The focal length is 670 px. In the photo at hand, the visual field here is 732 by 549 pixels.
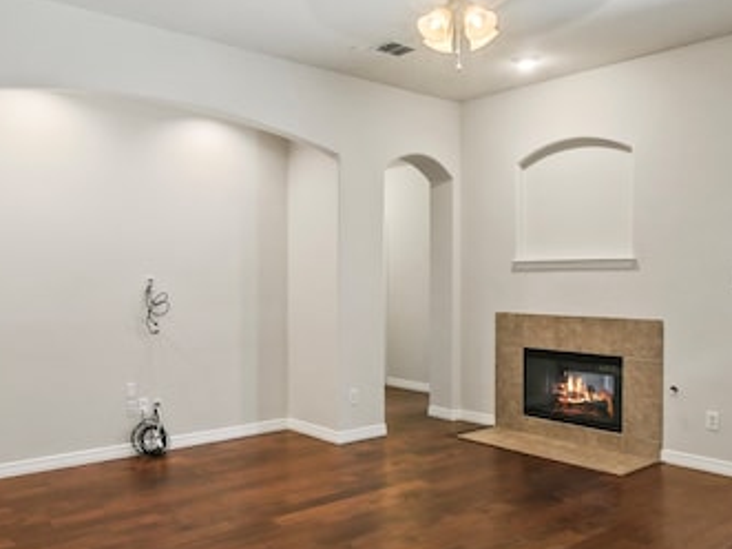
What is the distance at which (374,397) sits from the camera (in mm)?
5961

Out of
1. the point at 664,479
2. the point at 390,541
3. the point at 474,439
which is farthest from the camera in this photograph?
the point at 474,439

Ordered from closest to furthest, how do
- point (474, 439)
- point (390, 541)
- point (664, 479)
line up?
point (390, 541), point (664, 479), point (474, 439)

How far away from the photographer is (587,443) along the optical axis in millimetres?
5708

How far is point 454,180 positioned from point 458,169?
0.13 m

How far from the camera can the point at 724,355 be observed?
4.97 metres

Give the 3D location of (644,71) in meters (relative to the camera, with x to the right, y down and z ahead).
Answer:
(2.17, -1.58, 5.41)

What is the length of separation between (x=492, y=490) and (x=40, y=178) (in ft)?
12.6

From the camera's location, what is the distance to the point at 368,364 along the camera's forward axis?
5917 millimetres

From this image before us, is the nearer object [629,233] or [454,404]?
[629,233]

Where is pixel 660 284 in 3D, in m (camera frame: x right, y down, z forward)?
(2.27, 0.08, 5.33)

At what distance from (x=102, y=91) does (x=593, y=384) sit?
4469mm

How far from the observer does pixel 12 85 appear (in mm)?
4011

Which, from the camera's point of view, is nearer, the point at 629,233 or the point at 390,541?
the point at 390,541

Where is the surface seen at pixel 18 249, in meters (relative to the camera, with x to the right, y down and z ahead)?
(-2.48, -0.18, 4.68)

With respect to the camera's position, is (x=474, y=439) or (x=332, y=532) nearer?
(x=332, y=532)

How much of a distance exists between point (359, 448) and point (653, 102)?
359cm

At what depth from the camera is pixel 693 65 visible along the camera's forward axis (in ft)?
16.8

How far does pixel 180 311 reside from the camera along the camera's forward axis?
550cm

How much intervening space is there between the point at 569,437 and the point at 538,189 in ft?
7.23

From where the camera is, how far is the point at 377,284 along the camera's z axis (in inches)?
236

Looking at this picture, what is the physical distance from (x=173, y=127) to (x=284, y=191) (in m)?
1.19

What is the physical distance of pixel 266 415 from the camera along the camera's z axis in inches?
239
